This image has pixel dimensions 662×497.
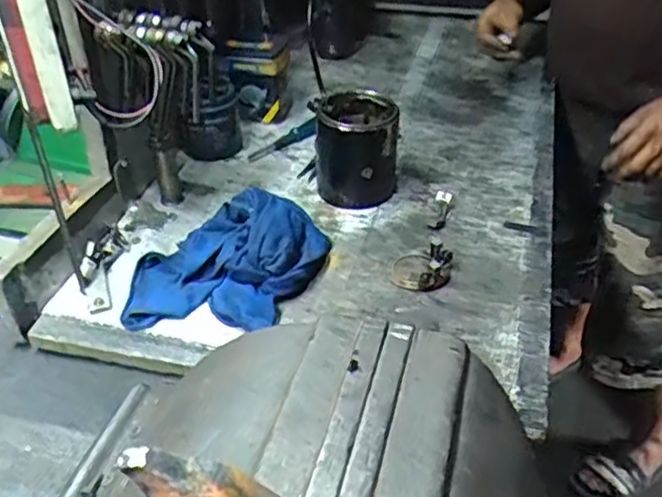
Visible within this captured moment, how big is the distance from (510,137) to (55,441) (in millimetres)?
859

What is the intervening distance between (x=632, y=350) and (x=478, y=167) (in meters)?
0.563

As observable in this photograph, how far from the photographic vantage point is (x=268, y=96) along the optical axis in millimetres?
1160

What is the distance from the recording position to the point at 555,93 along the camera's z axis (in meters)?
1.204

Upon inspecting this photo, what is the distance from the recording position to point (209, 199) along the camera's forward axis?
1002mm

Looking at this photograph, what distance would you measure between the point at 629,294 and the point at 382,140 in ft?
2.196

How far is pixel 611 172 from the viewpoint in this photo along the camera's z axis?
1.157 m

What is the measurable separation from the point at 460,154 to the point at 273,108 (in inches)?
12.99

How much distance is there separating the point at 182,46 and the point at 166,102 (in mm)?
96

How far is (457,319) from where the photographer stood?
79.6 cm

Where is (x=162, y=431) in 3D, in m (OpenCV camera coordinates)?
(-0.105, 0.114, 0.422)

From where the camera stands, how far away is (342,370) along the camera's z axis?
0.400 metres

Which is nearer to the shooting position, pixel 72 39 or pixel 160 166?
pixel 72 39

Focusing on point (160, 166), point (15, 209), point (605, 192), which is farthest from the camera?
point (605, 192)

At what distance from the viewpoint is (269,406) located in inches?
15.23

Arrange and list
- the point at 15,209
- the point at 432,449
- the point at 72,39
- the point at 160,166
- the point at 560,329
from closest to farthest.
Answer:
1. the point at 432,449
2. the point at 72,39
3. the point at 160,166
4. the point at 15,209
5. the point at 560,329

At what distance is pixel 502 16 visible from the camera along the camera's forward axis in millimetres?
1222

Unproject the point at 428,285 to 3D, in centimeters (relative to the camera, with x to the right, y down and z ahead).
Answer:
(11.9, 4.5, 82.7)

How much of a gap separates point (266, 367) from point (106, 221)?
1.921ft

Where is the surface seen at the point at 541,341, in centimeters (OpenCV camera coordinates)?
(23.4, 10.4, 75.5)

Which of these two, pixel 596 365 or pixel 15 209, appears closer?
pixel 15 209

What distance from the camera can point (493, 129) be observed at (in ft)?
3.709

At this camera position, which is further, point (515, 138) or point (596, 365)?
point (596, 365)
